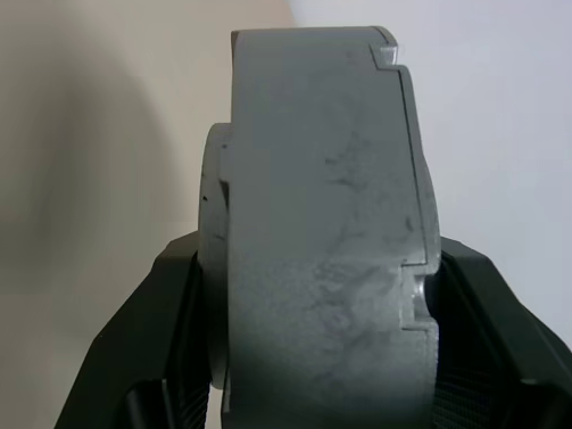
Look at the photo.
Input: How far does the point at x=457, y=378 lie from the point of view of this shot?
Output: about 71 mm
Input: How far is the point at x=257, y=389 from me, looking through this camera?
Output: about 66 mm
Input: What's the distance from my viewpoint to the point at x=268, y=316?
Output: about 64 mm
